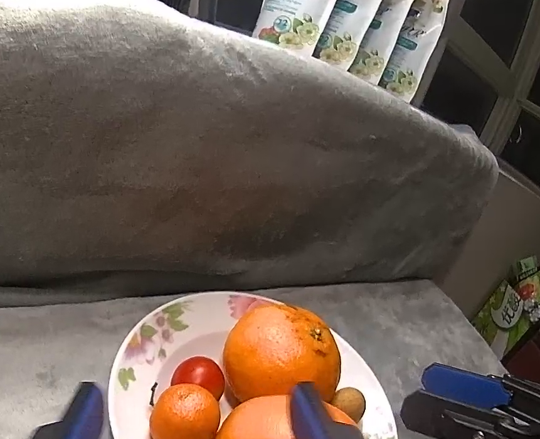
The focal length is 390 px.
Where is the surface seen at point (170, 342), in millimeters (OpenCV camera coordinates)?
(-59, 74, 218)

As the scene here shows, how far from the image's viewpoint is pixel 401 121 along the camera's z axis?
0.314m

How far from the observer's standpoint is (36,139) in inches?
6.70

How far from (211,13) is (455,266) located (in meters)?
0.480

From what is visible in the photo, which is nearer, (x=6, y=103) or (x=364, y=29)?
(x=6, y=103)

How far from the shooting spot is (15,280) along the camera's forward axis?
0.214m

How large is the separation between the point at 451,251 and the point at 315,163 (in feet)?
0.980

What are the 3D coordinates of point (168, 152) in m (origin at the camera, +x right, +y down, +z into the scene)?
(-0.056, -0.040, 0.213)

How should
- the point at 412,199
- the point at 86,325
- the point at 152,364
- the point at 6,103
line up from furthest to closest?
the point at 412,199
the point at 86,325
the point at 152,364
the point at 6,103

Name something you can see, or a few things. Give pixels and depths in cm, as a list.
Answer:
- flowered plate [135,374]: 18.3 cm
- red tomato [197,374]: 19.4 cm
- mandarin [185,419]: 15.3 cm
- grey blanket-covered backrest [79,135]: 18.2 cm

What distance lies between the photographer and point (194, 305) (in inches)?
9.55

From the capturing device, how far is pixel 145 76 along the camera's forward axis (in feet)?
0.612

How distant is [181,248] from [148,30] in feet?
0.481

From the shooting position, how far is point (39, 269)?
0.217m

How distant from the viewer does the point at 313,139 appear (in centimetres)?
27.2

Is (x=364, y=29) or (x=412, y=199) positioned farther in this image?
(x=364, y=29)

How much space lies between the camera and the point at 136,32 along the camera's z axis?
0.591 feet

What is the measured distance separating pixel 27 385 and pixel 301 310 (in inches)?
6.71
